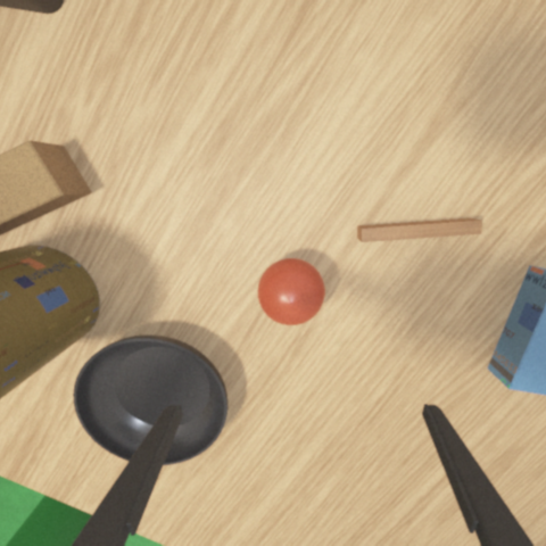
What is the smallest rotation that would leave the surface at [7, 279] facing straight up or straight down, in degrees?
90
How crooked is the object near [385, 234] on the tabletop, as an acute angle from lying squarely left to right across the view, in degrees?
5
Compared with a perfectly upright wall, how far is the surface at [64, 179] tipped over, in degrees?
0
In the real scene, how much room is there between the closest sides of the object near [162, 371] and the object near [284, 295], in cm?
4.9
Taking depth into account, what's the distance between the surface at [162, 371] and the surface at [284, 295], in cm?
11.2
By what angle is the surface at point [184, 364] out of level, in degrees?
0
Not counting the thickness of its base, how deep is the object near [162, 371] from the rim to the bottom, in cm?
1.8
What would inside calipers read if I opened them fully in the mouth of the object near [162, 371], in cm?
9.1
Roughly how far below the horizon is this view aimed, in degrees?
74
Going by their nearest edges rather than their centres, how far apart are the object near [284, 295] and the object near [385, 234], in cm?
3.1
